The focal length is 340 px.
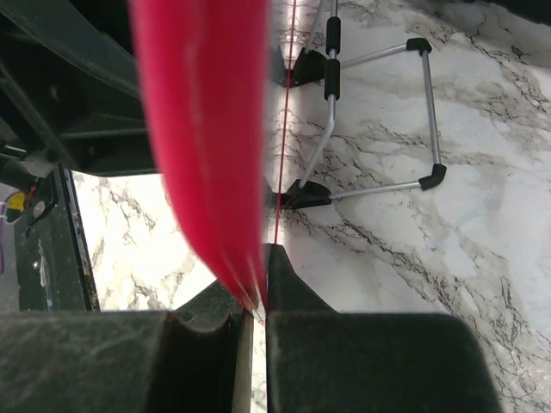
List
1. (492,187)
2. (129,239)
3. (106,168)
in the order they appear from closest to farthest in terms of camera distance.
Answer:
(106,168), (492,187), (129,239)

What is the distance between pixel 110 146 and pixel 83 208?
1.395 ft

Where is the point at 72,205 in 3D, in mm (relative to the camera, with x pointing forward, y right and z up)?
(535, -327, 5)

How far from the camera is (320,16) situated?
0.402m

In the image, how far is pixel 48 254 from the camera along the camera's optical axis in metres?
0.514

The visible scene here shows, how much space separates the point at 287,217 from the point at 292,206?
1.1 centimetres

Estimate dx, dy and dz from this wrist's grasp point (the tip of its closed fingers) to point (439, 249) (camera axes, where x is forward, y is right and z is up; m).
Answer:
(0.110, 0.130, -0.012)

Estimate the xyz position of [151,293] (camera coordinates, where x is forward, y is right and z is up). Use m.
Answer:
(0.386, -0.144, -0.098)

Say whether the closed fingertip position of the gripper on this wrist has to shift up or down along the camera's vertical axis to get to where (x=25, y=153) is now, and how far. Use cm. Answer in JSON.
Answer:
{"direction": "up", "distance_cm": 4.3}

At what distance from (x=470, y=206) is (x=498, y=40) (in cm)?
15.5

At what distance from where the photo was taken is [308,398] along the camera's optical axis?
0.095 ft

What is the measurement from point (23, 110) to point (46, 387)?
0.433 ft

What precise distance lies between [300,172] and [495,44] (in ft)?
0.671

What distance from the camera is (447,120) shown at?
0.947 ft

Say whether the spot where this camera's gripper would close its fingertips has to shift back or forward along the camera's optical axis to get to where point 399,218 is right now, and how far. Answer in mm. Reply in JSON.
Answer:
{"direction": "forward", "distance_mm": 132}

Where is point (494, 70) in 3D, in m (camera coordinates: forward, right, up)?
(0.284, 0.184, 0.118)

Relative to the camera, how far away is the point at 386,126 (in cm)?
31.5

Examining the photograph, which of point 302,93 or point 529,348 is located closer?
point 529,348

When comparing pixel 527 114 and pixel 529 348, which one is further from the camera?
pixel 527 114

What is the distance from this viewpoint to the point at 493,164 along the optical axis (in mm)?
260

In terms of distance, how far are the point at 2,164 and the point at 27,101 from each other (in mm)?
548

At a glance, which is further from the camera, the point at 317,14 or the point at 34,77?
the point at 317,14

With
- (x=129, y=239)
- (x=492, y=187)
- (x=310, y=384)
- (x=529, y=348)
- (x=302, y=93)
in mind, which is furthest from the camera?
(x=129, y=239)

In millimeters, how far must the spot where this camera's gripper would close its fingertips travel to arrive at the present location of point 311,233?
170

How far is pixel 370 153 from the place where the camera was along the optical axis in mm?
313

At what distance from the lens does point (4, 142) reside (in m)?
0.140

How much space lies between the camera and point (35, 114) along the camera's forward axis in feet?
0.408
